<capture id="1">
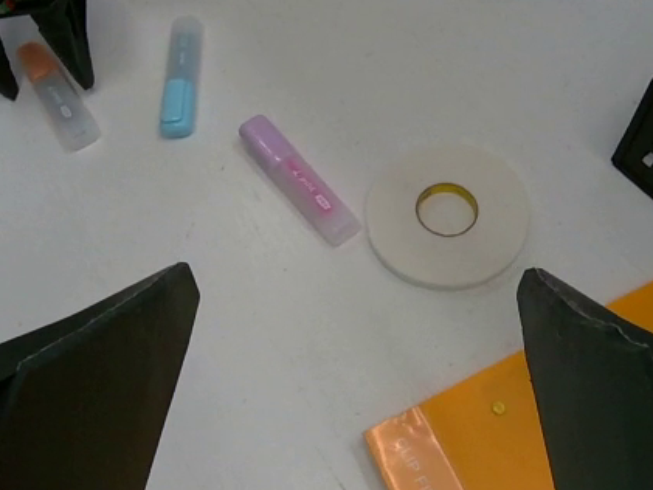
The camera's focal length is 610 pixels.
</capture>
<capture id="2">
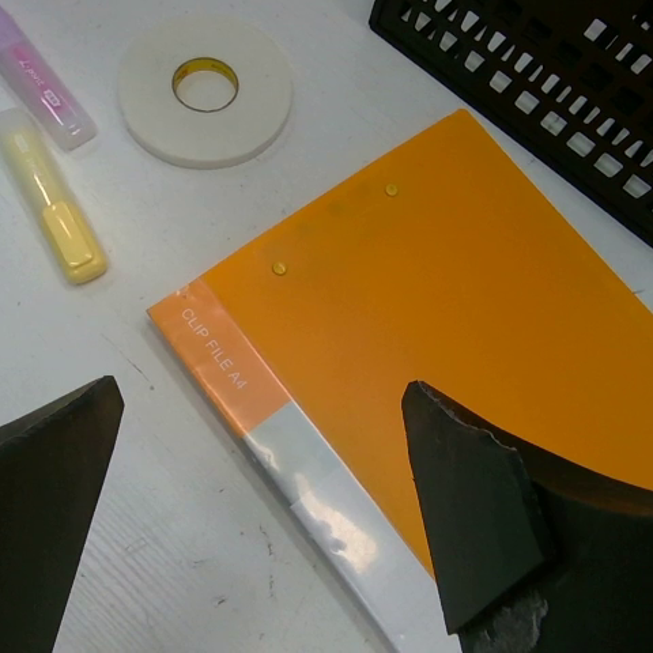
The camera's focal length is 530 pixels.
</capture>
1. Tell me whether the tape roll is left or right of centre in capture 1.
right
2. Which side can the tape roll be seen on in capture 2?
left
